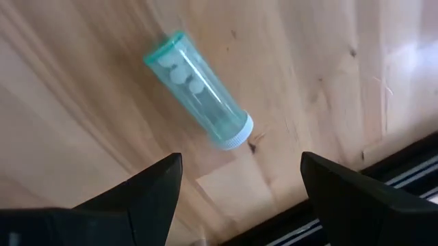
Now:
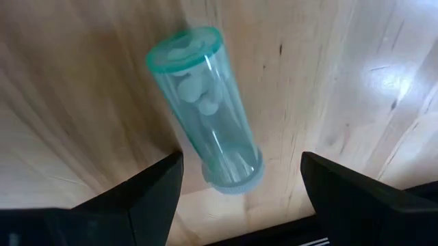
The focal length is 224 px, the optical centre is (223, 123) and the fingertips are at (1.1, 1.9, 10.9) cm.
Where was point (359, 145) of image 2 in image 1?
[343, 96]
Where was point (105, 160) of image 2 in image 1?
[139, 150]
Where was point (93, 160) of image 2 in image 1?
[131, 149]
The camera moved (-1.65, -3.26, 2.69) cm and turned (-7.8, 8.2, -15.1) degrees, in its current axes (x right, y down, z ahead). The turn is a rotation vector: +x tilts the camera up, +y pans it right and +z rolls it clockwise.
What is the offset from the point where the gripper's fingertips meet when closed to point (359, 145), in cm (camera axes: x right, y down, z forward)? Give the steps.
In image 1: (343, 96)
Lens distortion: small
Without the rotation = (343, 96) rotated by (7.8, -8.2, 15.1) degrees = (313, 94)
Parallax in y = 94 - 145 = -51 px
Pixels from centre = 94 - 123 = -29 px
Depth = (focal length · move down - pixels from centre · move ahead) / parallax = (224 · (-3.26) - (-29) · 2.69) / (-51) = (-730.24 - (-78.01)) / (-51) = -652.23 / (-51) = 12.8 cm
Right of the camera = (x - centre x) · depth / focal length = (359 - 223) · 12.8 / 224 = 7.8 cm
Down from the camera = (y - centre y) · depth / focal length = (145 - 123) · 12.8 / 224 = 1.3 cm
Offset = (right, down, depth) - fingertips = (7.8, 1.3, 12.8) - (1.1, 1.9, 10.9) = (6.7, -0.6, 1.9) cm
Between the fingers? no
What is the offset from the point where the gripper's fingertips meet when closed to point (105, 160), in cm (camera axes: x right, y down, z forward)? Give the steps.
In image 1: (139, 150)
Lens distortion: small
Without the rotation = (139, 150) rotated by (7.8, -8.2, 15.1) degrees = (100, 92)
Parallax in y = 92 - 160 = -68 px
Pixels from centre = 92 - 123 = -31 px
Depth = (focal length · move down - pixels from centre · move ahead) / parallax = (224 · (-3.26) - (-31) · 2.69) / (-68) = (-730.24 - (-83.39)) / (-68) = -646.85 / (-68) = 9.5 cm
Right of the camera = (x - centre x) · depth / focal length = (105 - 223) · 9.5 / 224 = -5.0 cm
Down from the camera = (y - centre y) · depth / focal length = (160 - 123) · 9.5 / 224 = 1.6 cm
Offset = (right, down, depth) - fingertips = (-5.0, 1.6, 9.5) - (1.1, 1.9, 10.9) = (-6.1, -0.3, -1.4) cm
Between the fingers? no
